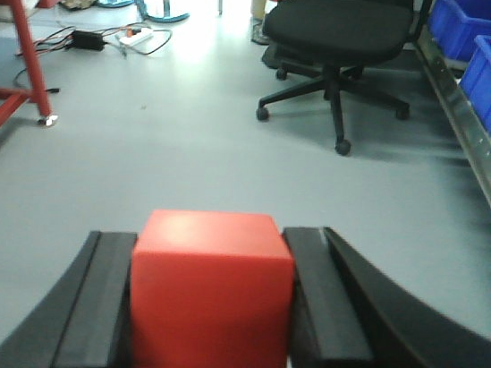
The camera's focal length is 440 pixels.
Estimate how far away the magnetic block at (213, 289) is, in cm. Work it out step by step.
True size: about 3.2 cm
Edges: (131, 289), (292, 289)
Size in pixels = 292 - 131 = 161 px
Depth = focal length * true size / size in pixels = 440 * 3.2 / 161 = 8.7 cm
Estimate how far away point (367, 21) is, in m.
1.58
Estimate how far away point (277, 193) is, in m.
1.53
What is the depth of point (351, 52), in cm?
145.4
